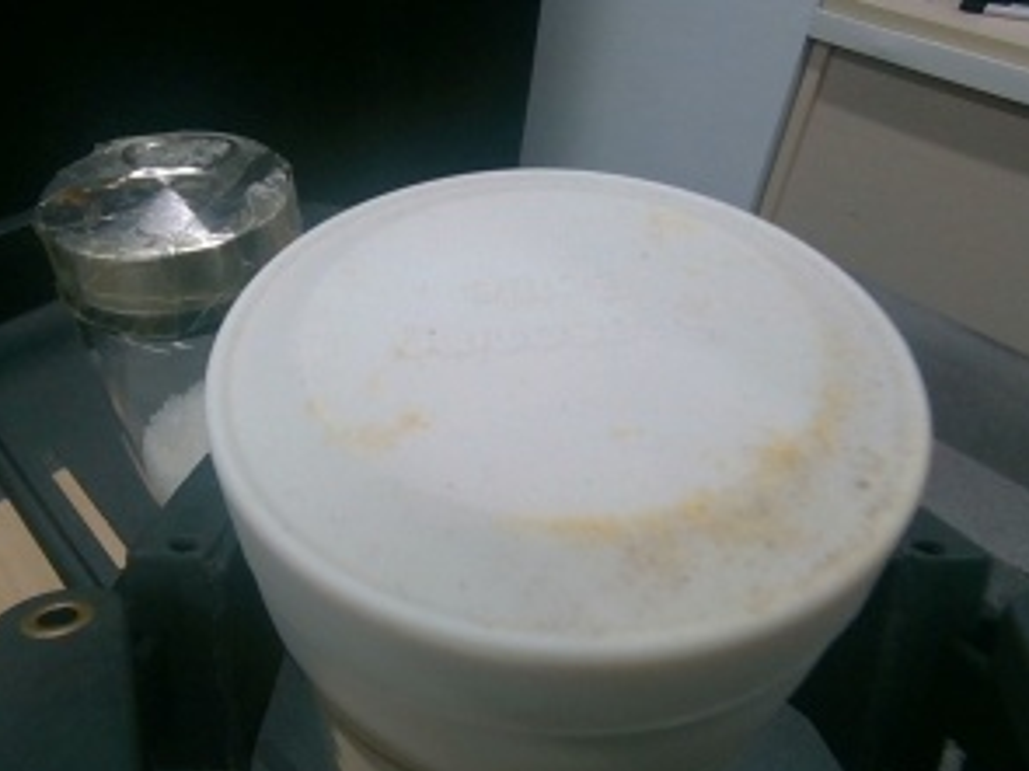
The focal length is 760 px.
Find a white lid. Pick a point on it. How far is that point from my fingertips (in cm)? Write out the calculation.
Where the fingertips would meet: at (508, 477), depth: about 11.2 cm
White lid: at (570, 434), depth: about 6.3 cm
Forward = object depth - fingertip depth = 6.3 - 11.2 = -4.9 cm
Right of the fingertips: about 0.1 cm
Down from the fingertips: about -0.7 cm
Straight-line distance = sqrt(forward^2 + right^2 + down^2) = sqrt((-4.9)^2 + 0.1^2 + (-0.7)^2) = 5.0 cm
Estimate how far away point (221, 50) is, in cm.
120.6
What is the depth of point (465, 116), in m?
1.599
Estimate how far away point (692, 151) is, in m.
1.459
